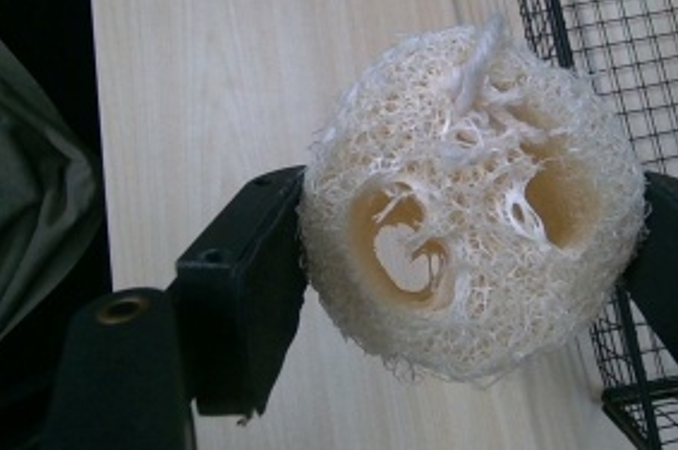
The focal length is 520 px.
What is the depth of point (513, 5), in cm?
28.8
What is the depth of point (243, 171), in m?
0.285
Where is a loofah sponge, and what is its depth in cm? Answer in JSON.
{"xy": [470, 204], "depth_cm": 7.7}
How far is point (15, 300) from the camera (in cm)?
36.1
